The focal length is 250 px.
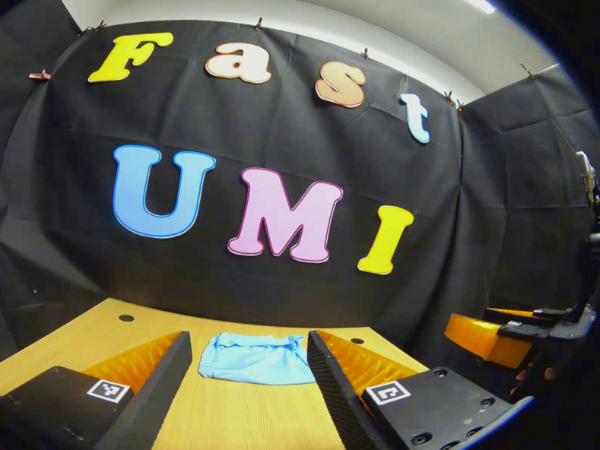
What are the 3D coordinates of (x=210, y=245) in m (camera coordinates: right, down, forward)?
(-0.280, 0.073, 0.734)

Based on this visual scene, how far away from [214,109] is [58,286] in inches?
36.09

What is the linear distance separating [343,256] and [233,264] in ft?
1.25

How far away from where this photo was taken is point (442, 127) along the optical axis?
37.54 inches

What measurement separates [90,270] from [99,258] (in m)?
0.08

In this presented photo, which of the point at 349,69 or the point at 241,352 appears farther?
the point at 349,69

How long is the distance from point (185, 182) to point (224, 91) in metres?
0.38

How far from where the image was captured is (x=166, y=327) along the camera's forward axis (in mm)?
662

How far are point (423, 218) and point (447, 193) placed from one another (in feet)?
0.67

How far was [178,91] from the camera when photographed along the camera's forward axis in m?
0.64

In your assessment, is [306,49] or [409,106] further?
[409,106]

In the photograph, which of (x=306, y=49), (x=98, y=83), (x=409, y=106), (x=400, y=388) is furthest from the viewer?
(x=409, y=106)

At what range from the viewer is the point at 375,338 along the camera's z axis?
2.788ft

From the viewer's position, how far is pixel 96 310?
58.0 centimetres

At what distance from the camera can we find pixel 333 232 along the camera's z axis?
0.84m

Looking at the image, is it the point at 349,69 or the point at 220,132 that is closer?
the point at 220,132

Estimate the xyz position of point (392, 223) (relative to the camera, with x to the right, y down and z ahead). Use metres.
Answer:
(0.360, -0.008, 0.904)

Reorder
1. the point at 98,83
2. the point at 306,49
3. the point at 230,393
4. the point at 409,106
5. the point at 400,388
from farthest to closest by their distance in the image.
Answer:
1. the point at 409,106
2. the point at 306,49
3. the point at 98,83
4. the point at 230,393
5. the point at 400,388

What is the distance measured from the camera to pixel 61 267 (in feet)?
1.78

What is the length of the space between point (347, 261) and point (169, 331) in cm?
67.0

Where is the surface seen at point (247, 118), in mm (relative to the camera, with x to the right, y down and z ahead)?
(-160, -397, 727)

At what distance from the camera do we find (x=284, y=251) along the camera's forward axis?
2.649 feet

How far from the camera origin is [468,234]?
3.043 ft
